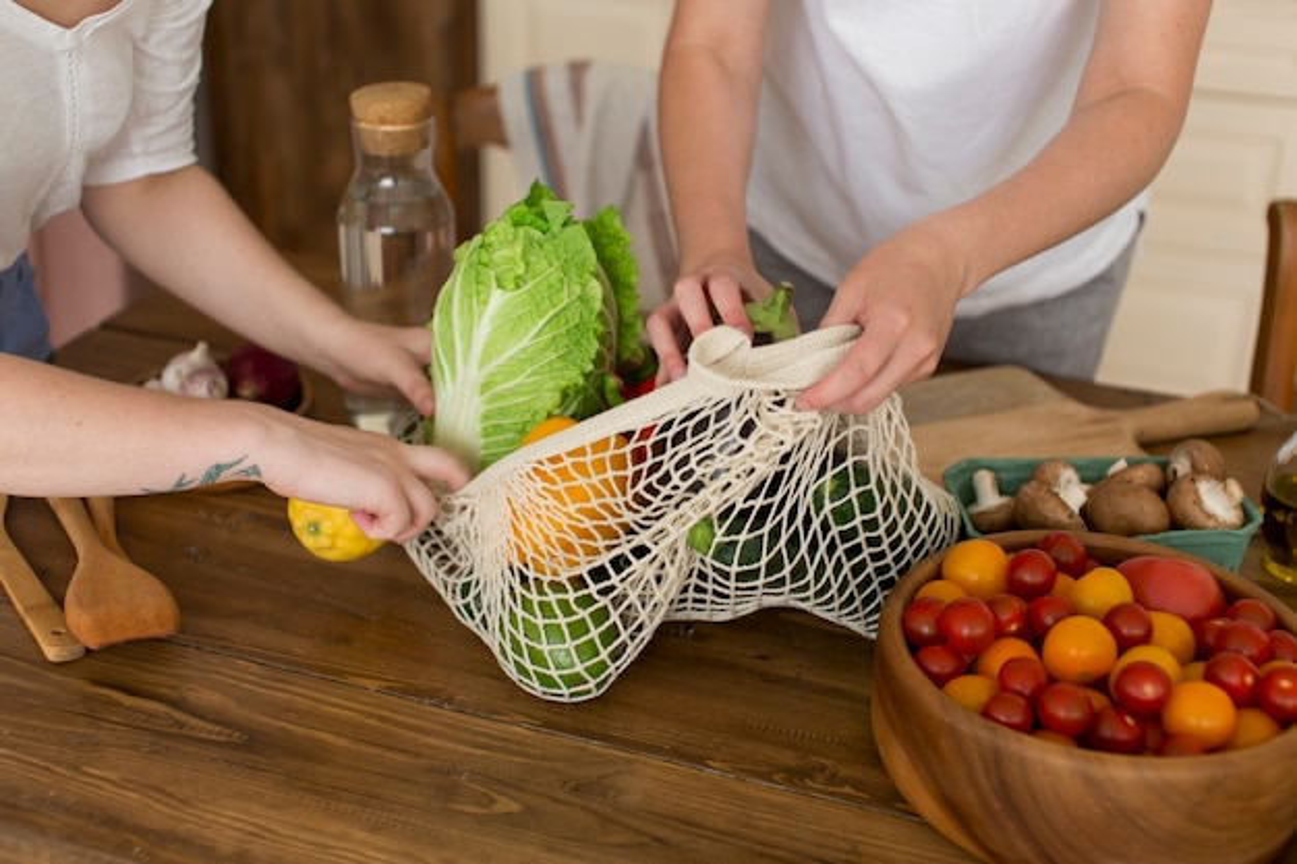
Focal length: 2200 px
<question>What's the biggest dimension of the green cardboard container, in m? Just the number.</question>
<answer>0.21</answer>
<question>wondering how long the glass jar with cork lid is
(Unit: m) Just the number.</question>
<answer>0.27</answer>
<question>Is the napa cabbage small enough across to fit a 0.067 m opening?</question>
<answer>No.</answer>
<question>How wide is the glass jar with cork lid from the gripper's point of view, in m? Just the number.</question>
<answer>0.09</answer>
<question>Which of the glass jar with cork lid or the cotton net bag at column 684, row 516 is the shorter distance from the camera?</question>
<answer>cotton net bag</answer>
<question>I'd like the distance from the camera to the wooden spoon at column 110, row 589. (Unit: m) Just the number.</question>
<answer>1.48</answer>
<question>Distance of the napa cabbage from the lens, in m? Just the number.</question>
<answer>1.47</answer>
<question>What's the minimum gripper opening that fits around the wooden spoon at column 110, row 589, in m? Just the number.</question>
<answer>0.06</answer>
